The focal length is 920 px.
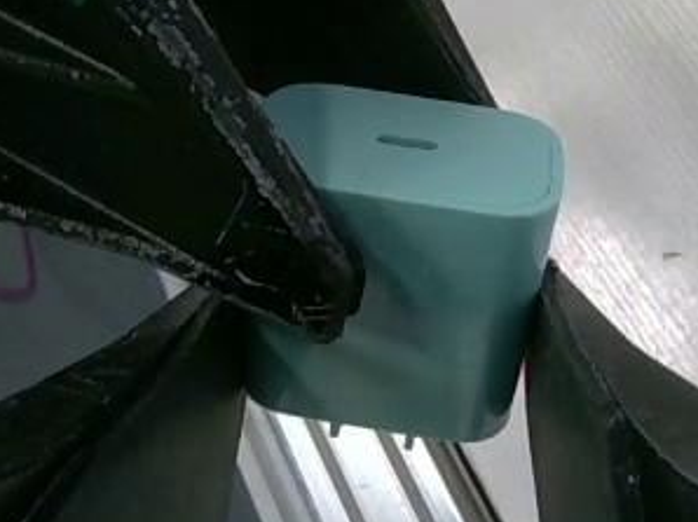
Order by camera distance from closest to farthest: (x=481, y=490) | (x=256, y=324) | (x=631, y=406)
(x=631, y=406) < (x=256, y=324) < (x=481, y=490)

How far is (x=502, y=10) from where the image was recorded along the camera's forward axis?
37.5cm

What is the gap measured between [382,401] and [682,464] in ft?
0.220

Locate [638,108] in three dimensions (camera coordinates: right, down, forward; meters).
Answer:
(0.109, -0.057, 0.338)

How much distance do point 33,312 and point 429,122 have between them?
17.44 inches

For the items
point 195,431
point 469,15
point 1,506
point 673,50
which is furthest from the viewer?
point 469,15

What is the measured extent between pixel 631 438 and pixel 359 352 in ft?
0.180

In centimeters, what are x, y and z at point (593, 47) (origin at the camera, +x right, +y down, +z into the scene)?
(9.6, -8.4, 35.1)

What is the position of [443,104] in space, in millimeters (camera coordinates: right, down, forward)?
(14, -22, 130)

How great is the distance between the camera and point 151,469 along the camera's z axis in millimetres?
96

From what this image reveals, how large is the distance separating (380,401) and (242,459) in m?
0.307

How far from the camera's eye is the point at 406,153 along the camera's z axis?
12.1 centimetres

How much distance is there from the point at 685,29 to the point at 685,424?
0.928ft

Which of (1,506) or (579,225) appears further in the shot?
(579,225)

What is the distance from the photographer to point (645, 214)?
33.3cm

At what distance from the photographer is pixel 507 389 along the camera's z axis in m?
0.133

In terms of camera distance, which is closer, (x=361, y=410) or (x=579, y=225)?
(x=361, y=410)

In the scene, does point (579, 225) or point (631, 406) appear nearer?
point (631, 406)

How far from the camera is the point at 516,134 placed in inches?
4.92

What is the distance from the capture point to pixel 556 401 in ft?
0.347

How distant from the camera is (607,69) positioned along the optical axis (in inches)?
13.61

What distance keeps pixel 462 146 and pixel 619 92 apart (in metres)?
0.242

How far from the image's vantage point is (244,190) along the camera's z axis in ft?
0.364
